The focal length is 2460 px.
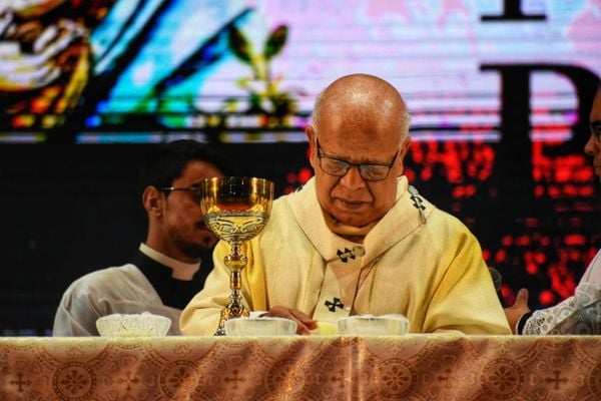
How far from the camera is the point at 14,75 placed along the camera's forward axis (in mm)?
11992

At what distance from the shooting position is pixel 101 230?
1204 centimetres

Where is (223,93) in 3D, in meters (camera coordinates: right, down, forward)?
(-0.37, -0.51, 11.75)

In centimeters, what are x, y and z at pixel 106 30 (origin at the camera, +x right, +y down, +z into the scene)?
(-94, -82, 1190)

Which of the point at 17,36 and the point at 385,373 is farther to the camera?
the point at 17,36

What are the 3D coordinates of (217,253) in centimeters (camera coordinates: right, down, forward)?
(-24, 15, 714)

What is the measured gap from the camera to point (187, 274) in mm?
11164

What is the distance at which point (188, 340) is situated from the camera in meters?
5.08

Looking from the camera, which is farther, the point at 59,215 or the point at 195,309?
the point at 59,215

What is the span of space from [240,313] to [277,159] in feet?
18.2

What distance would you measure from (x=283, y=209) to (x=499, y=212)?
407cm

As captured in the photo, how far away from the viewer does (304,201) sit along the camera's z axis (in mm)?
7457

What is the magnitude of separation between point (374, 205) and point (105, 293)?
3.43 metres

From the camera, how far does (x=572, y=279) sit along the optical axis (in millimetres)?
11422

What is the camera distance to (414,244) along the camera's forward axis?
23.8 feet

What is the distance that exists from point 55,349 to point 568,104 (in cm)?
679

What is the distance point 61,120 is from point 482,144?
2.06 meters

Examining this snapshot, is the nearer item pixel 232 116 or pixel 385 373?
pixel 385 373

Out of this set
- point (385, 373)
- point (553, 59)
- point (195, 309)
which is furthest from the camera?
point (553, 59)

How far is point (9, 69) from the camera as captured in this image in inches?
472

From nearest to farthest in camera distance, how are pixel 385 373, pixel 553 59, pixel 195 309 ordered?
pixel 385 373
pixel 195 309
pixel 553 59

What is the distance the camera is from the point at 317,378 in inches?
198

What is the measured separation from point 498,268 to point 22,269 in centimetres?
233
